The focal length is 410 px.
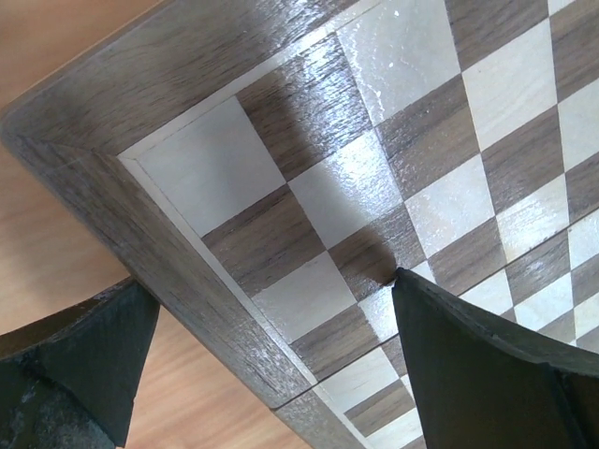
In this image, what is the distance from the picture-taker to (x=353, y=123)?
119mm

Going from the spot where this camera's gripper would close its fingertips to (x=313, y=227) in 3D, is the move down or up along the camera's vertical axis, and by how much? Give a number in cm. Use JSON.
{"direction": "up", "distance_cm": 1.8}

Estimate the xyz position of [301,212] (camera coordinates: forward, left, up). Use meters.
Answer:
(0.128, -0.001, 0.004)

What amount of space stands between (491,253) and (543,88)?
0.206 feet

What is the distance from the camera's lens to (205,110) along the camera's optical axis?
10.3 centimetres

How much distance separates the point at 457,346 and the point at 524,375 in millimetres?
26

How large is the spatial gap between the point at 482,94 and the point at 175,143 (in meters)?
0.095

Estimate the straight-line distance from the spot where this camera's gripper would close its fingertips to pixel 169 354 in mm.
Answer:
64

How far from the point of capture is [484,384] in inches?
3.37

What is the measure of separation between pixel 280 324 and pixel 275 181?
55mm

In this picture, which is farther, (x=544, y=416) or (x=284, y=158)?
(x=284, y=158)

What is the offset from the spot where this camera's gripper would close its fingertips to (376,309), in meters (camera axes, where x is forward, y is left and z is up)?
(0.009, -0.038, -0.014)

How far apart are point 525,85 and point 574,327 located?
14.4 cm

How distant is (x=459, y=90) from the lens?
4.96 inches

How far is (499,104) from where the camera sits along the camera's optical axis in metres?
0.134

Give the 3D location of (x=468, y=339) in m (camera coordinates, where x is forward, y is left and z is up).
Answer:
(0.092, -0.038, -0.026)

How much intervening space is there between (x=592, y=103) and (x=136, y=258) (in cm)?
16.3

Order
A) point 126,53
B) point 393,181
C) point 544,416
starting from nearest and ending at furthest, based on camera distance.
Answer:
point 544,416 → point 126,53 → point 393,181

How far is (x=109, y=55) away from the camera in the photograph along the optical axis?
0.089 metres

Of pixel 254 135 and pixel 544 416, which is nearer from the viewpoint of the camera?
pixel 544 416

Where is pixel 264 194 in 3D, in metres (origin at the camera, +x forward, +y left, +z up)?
(0.121, 0.011, 0.009)

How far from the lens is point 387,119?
4.81 inches

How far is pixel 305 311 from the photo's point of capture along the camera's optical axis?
5.77 inches

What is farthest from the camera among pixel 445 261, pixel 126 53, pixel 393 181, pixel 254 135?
pixel 445 261

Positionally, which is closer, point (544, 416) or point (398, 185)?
point (544, 416)

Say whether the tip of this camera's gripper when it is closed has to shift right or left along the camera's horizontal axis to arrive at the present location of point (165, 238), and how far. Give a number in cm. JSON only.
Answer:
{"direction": "left", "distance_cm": 3.0}

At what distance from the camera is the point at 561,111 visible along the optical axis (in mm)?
144
